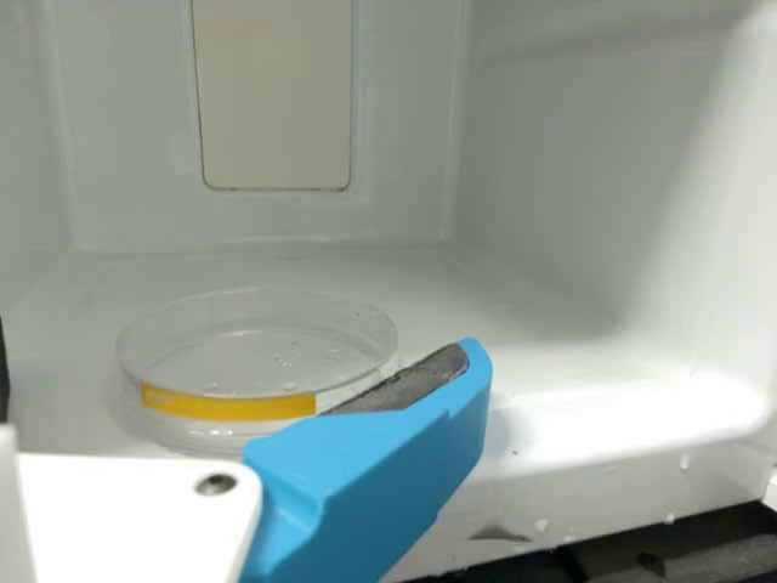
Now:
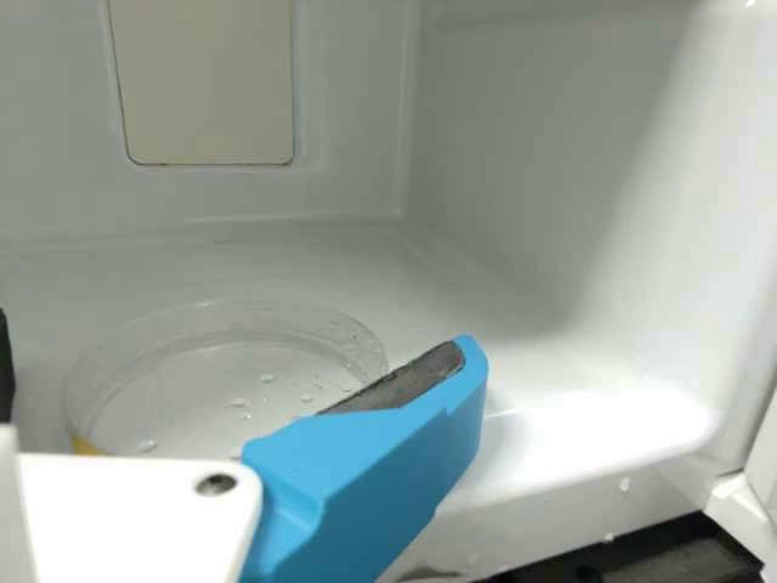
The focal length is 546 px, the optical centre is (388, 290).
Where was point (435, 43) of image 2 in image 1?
[482, 78]
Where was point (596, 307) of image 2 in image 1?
[647, 309]
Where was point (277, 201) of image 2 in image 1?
[332, 223]
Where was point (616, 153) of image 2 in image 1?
[663, 163]
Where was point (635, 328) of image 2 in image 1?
[687, 325]
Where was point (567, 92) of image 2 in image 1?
[613, 112]
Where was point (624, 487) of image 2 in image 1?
[684, 465]
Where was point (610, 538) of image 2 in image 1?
[670, 519]
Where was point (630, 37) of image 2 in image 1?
[673, 57]
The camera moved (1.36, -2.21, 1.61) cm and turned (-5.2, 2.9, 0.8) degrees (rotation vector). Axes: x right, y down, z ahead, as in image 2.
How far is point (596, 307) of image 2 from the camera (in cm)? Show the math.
Same point in image 1: (647, 309)
Lens distortion: small
With the camera's turn undone = (647, 309) rotated by (5.2, -2.9, -0.8) degrees = (614, 256)
Shift in y = 256 - 307 = -51 px
Pixels from centre = 256 - 290 = -34 px
Depth = (focal length × move down - pixels from centre × move ahead) / shift = (546 × (-2.21) - (-34) × 1.61) / (-51) = (-1206.66 - (-54.74)) / (-51) = -1151.92 / (-51) = 22.6 cm
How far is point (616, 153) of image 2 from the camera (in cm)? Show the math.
Same point in image 1: (663, 163)
Lens distortion: small
With the camera's turn undone = (663, 163) rotated by (5.2, -2.9, -0.8) degrees = (634, 110)
Shift in y = 110 - 153 = -43 px
Pixels from centre = 110 - 290 = -180 px
Depth = (focal length × move down - pixels from centre × move ahead) / shift = (546 × (-2.21) - (-180) × 1.61) / (-43) = (-1206.66 - (-289.8)) / (-43) = -916.86 / (-43) = 21.3 cm
